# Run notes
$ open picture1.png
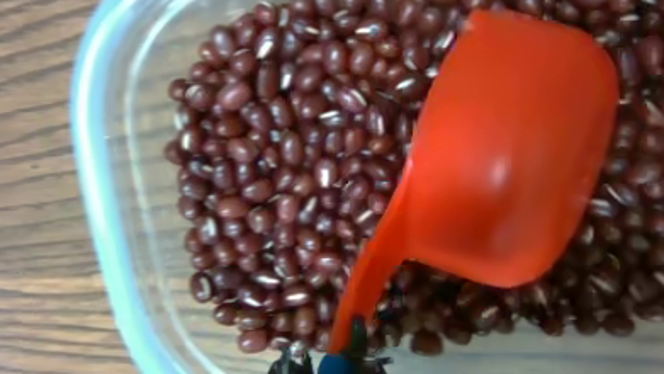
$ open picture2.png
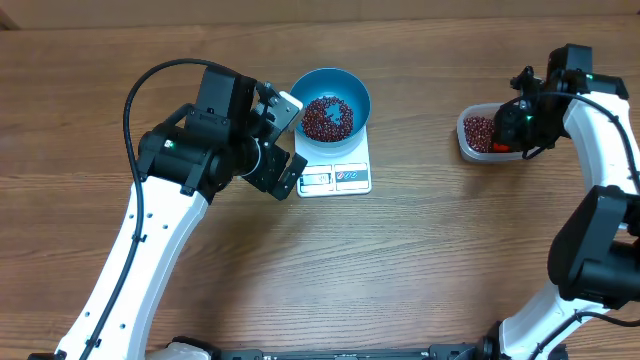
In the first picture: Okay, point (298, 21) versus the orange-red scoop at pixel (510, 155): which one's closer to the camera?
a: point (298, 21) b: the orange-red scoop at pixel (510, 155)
b
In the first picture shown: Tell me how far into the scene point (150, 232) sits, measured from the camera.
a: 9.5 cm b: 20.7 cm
b
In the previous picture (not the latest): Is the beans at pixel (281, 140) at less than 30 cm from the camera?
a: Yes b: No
a
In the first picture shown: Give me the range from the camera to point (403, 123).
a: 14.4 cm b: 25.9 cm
a
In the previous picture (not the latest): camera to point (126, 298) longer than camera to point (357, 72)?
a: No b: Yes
b
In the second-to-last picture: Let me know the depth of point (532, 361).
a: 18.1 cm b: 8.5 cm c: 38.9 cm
a
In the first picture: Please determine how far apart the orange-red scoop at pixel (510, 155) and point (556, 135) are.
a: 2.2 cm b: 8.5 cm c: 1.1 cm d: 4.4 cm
c
